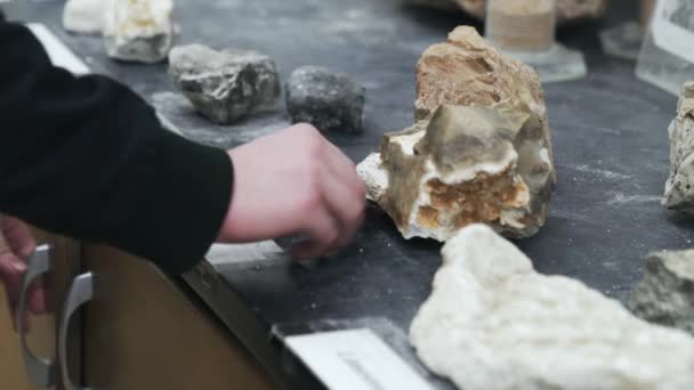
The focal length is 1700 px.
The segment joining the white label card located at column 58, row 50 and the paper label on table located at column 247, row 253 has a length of 0.6 m.
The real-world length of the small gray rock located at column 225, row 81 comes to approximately 0.1 m.
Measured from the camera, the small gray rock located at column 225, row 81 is 1.5 m away.
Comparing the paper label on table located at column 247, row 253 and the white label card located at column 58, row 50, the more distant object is the white label card.
